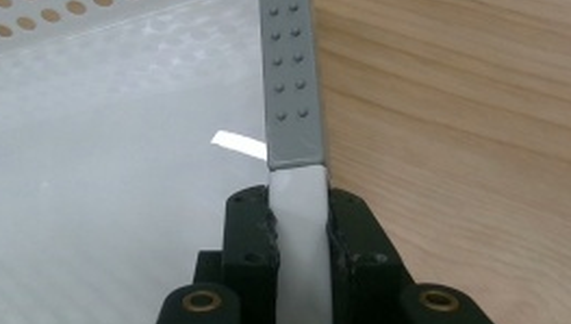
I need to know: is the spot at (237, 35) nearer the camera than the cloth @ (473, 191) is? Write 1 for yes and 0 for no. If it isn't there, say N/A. N/A
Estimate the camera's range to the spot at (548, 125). ~0.166 meters.
